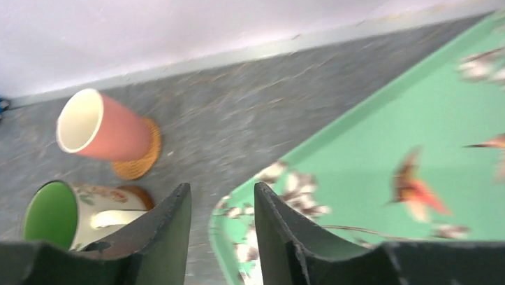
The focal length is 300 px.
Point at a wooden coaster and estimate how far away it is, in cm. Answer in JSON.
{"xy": [133, 189], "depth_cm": 43.4}
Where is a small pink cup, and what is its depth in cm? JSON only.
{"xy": [102, 131], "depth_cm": 35.7}
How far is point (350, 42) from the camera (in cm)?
35.3
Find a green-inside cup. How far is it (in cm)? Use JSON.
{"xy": [51, 213], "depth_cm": 37.2}
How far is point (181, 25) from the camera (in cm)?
40.0
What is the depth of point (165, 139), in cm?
44.7
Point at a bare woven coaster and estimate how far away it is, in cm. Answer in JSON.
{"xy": [131, 169], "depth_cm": 45.6}
